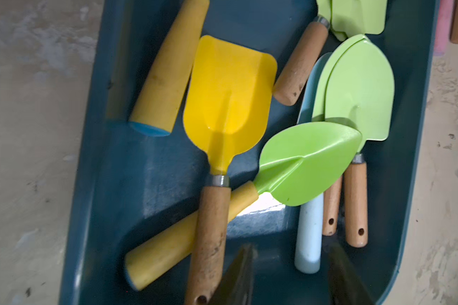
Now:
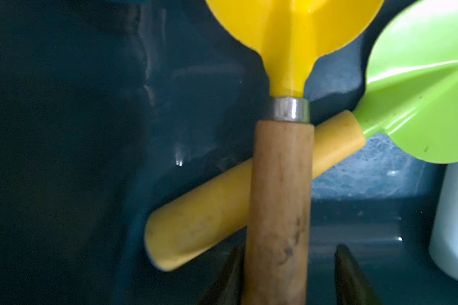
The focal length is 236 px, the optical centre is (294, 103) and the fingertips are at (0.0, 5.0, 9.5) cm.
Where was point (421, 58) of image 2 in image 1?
[284, 154]
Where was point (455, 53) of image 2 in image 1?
[297, 153]
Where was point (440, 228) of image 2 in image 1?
[298, 245]
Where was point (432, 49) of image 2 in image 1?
[288, 151]
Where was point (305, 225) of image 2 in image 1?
[224, 237]
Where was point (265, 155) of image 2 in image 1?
[208, 203]
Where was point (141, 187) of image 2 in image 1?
[119, 236]
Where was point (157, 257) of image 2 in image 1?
[134, 280]
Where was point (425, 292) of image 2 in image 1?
[290, 282]
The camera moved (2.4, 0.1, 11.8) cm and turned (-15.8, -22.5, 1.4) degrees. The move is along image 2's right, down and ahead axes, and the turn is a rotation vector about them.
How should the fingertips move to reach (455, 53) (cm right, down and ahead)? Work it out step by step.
Match in image 1: (297, 153)
Lens distortion: small
Corrected for the turn = (297, 153) rotated by (15.8, 22.5, -1.4) degrees = (395, 86)
Disparity in x = 395 - 455 = -60 px
Pixels from centre = 395 - 294 = 101 px
Depth = (focal length * move right - pixels from centre * move ahead) / disparity = (236 * 2.4 - 101 * 11.8) / (-60) = (566.4 - 1191.8) / (-60) = -625.4 / (-60) = 10.4 cm
Right of the camera = (x - centre x) * depth / focal length = (455 - 294) * 10.4 / 236 = 7.1 cm
Down from the camera = (y - centre y) * depth / focal length = (53 - 103) * 10.4 / 236 = -2.2 cm
Offset = (right, down, depth) - fingertips = (7.1, -2.2, 10.4) - (0.0, 5.0, 9.5) = (7.1, -7.2, 0.9) cm
Between the fingers? no
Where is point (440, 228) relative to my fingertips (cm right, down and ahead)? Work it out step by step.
Match in image 1: (298, 245)
Lens distortion: small, but non-square pixels can throw off triangulation
Depth ~ 12.9 cm
Right of the camera ~ 8.0 cm
Down from the camera ~ 6.4 cm
Offset = (right, down, depth) - fingertips = (8.0, 6.4, 12.9) - (0.0, 5.0, 9.5) = (8.0, 1.4, 3.4) cm
Between the fingers? no
